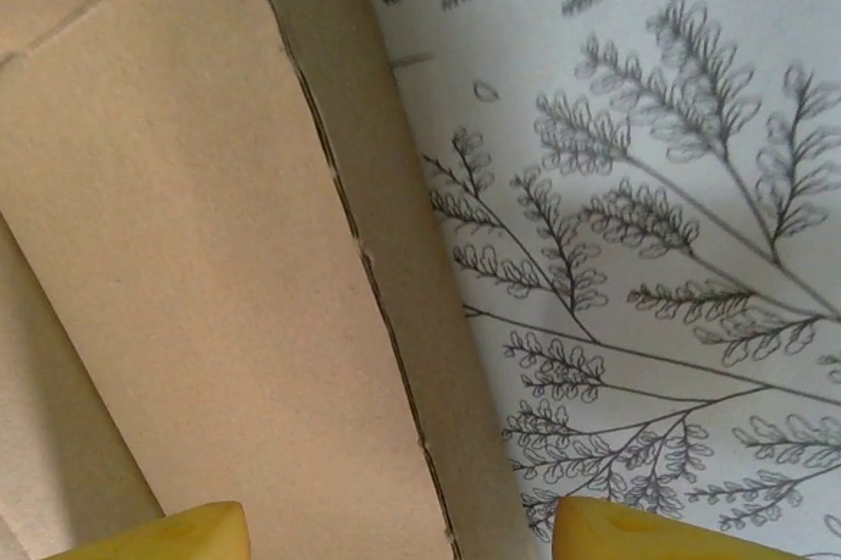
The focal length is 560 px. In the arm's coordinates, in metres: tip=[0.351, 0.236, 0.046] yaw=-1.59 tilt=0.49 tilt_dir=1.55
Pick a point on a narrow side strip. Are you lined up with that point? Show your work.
Narrow side strip: at (428, 326)
Going straight down, the gripper lands at: (452, 450)
Gap right in the image ≈ -0.006 m
Gap up in the image ≈ 0.027 m
Image right, in the arm's axes = (cos(yaw), sin(yaw)) = (cos(-1.59), sin(-1.59)) = (-0.019, -1.000)
Image up, in the arm's axes = (-sin(yaw), cos(yaw)) = (1.000, -0.019)
Move = gap right · image right + gap up · image up = -0.006 · (-0.019, -1.000) + 0.027 · (1.000, -0.019) = (0.027, 0.005) m
Target = tip + move = (0.351, 0.236) + (0.027, 0.005) = (0.378, 0.241) m
Length of the move = √(0.027² + 0.005²) = 0.027 m
Lined up (within 0.02 m)? 0.027 ≥ 0.02, so no
